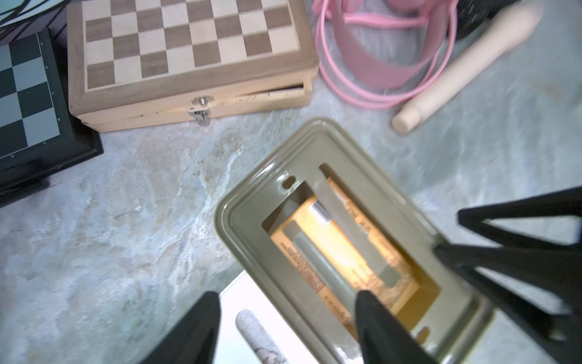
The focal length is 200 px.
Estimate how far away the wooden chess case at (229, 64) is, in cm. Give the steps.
Actual span ~ 28.8 cm
Edges: (68, 66), (318, 63)
Apparent span = sqrt((318 - 68)**2 + (66 - 63)**2) = 250 px
Distance from the camera = focal length * actual span / apparent span = 200 * 28.8 / 250 = 23.0 cm
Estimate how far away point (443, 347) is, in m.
0.15
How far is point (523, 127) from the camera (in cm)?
27.2
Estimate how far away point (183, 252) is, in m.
0.24
